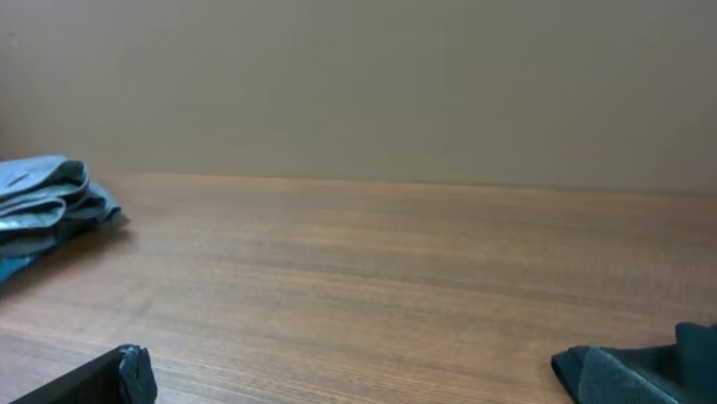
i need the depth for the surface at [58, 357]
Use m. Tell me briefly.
Its depth is about 0.399 m.
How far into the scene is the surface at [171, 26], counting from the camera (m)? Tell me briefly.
That's 0.661 m.
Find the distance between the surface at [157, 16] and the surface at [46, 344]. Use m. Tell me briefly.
Estimated: 0.460 m.
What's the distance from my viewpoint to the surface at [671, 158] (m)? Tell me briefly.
The surface at [671, 158] sits about 0.517 m away.
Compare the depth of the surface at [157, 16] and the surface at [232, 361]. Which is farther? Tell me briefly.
The surface at [157, 16] is further away.
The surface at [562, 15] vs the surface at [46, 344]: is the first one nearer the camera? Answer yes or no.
No
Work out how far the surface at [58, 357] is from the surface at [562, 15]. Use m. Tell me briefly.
Around 0.584 m, point to point.
